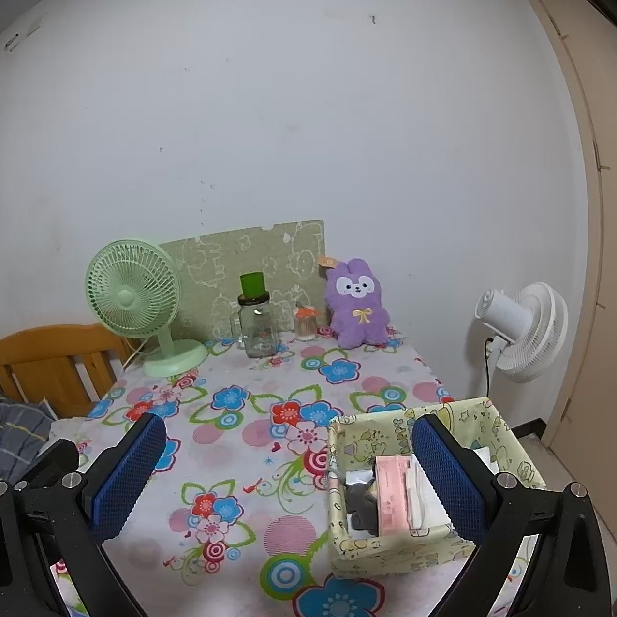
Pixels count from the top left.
**Question:** Does a leftward nudge carry the white floor fan away from the centre or toward the centre of the image?
**Answer:** toward the centre

**Question:** To centre the white floor fan in the frame, would a left or right pan of the camera help?
**Answer:** right

